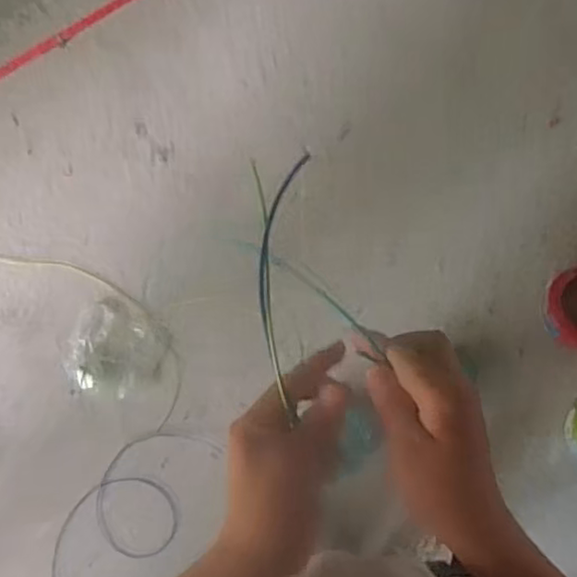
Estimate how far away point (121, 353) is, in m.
1.525
